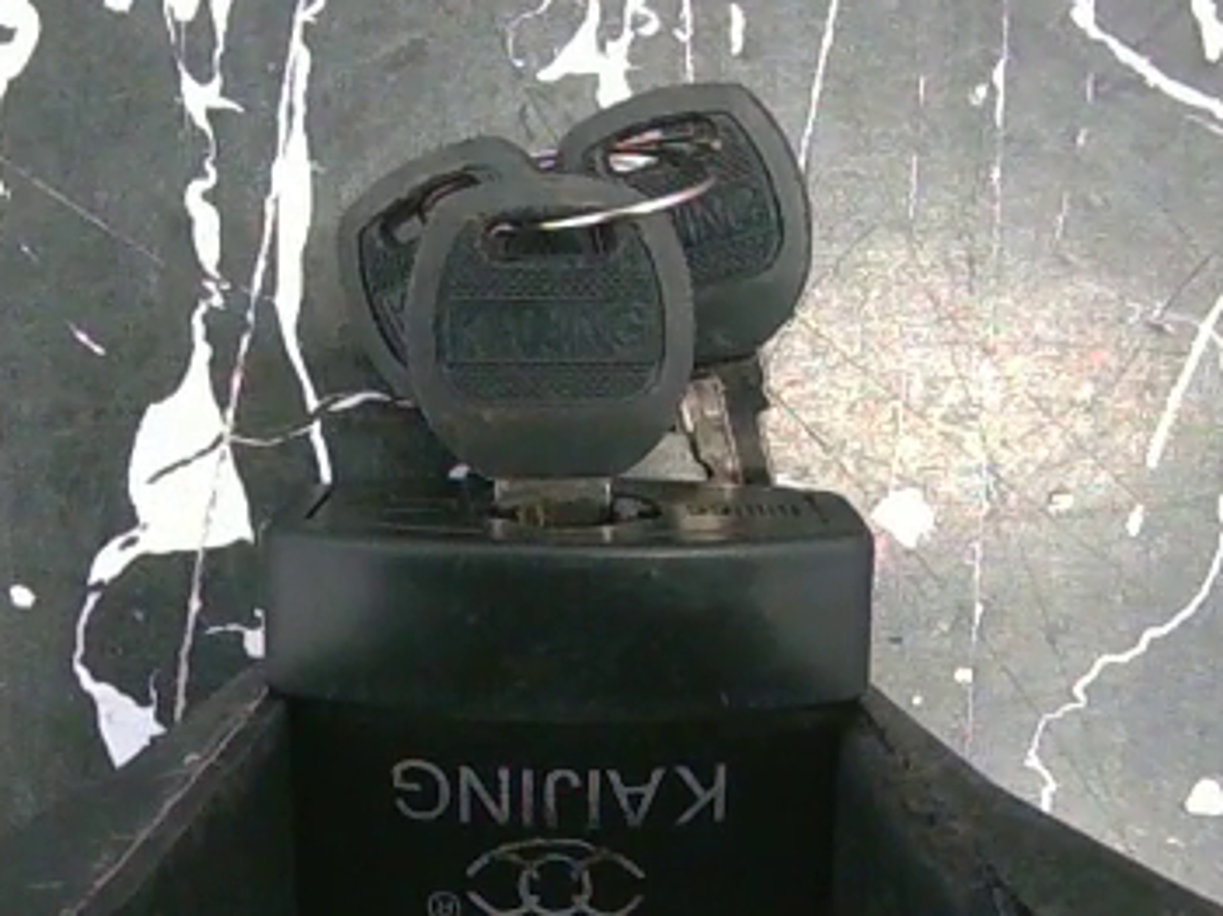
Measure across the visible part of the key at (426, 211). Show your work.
True size ≈ 2.2 cm
Endpoints: (358, 337), (465, 141)
Apparent size = √((465 − 358)² + (337 − 141)²) = 223 px
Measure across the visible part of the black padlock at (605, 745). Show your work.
True size ≈ 5.0 cm
Endpoints: (294, 745), (837, 745)
Apparent size = 837 − 294 = 543 px
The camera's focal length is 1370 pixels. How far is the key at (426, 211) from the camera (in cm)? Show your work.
Distance from the camera = focal length × true size ÷ apparent size = 1370 × 2.2 ÷ 223 = 13.5 cm
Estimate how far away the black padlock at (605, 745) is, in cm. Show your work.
Distance from the camera = focal length × true size ÷ apparent size = 1370 × 5.0 ÷ 543 = 12.6 cm
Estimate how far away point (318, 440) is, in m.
0.151
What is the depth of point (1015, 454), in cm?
15.3
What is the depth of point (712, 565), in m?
0.119
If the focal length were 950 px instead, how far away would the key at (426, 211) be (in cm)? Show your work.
Distance from the camera = focal length × true size ÷ apparent size = 950 × 2.2 ÷ 223 = 9.4 cm
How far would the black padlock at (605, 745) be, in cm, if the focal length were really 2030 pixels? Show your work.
Distance from the camera = focal length × true size ÷ apparent size = 2030 × 5.0 ÷ 543 = 18.7 cm
